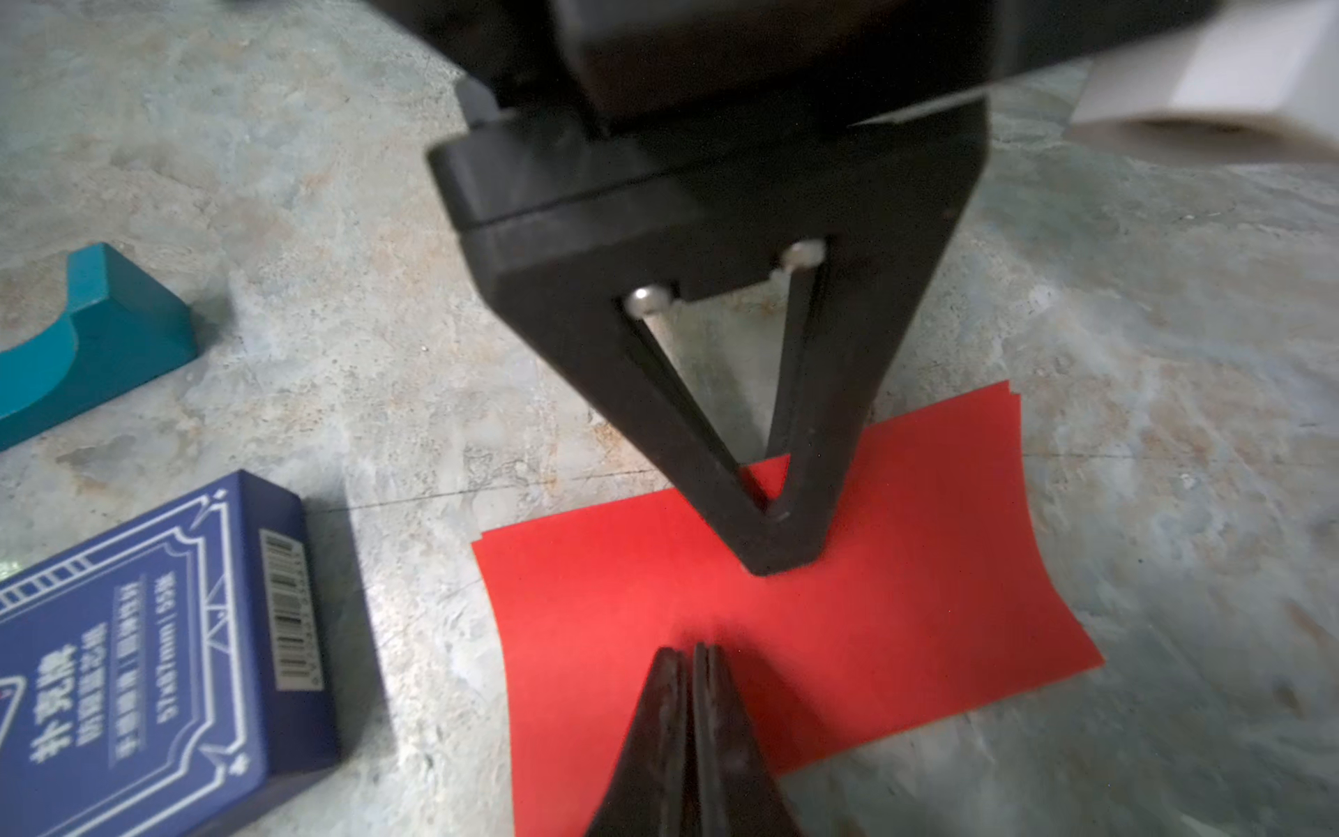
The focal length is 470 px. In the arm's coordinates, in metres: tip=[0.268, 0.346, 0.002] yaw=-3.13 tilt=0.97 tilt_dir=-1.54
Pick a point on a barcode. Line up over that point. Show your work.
Barcode: pixel (295, 646)
Where the gripper would land: (684, 681)
Gap right in the image ≈ -0.078 m
Gap up in the image ≈ 0.005 m
Image right, in the arm's axes = (cos(yaw), sin(yaw)) = (cos(-3.13), sin(-3.13)) = (-1.000, -0.012)
Image up, in the arm's axes = (-sin(yaw), cos(yaw)) = (0.012, -1.000)
Move = gap right × image right + gap up × image up = -0.078 × (-1.000, -0.012) + 0.005 × (0.012, -1.000) = (0.078, -0.004) m
New position = tip + move = (0.268, 0.346) + (0.078, -0.004) = (0.346, 0.342) m
Length of the move = √(0.078² + (-0.004)²) = 0.078 m
Lined up before the move (within 0.02 m)? 0.078 ≥ 0.02, so no
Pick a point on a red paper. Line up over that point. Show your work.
Red paper: pixel (923, 623)
Where the gripper would land: (684, 681)
Gap right in the image ≈ 0.050 m
Gap up in the image ≈ 0.011 m
Image right, in the arm's axes = (cos(yaw), sin(yaw)) = (cos(-3.13), sin(-3.13)) = (-1.000, -0.012)
Image up, in the arm's axes = (-sin(yaw), cos(yaw)) = (0.012, -1.000)
Move = gap right × image right + gap up × image up = 0.050 × (-1.000, -0.012) + 0.011 × (0.012, -1.000) = (-0.050, -0.012) m
New position = tip + move = (0.268, 0.346) + (-0.050, -0.012) = (0.218, 0.334) m
Length of the move = √((-0.050)² + (-0.012)²) = 0.051 m
Lined up before the move (within 0.02 m)? 0.051 ≥ 0.02, so no
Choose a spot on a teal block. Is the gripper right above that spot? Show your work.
Teal block: pixel (127, 356)
Where the gripper would land: (684, 681)
Gap right in the image ≈ -0.154 m
Gap up in the image ≈ 0.073 m
Image right, in the arm's axes = (cos(yaw), sin(yaw)) = (cos(-3.13), sin(-3.13)) = (-1.000, -0.012)
Image up, in the arm's axes = (-sin(yaw), cos(yaw)) = (0.012, -1.000)
Move = gap right × image right + gap up × image up = -0.154 × (-1.000, -0.012) + 0.073 × (0.012, -1.000) = (0.155, -0.071) m
New position = tip + move = (0.268, 0.346) + (0.155, -0.071) = (0.423, 0.275) m
Length of the move = √(0.155² + (-0.071)²) = 0.170 m
Lined up (within 0.02 m)? 0.170 ≥ 0.02, so no
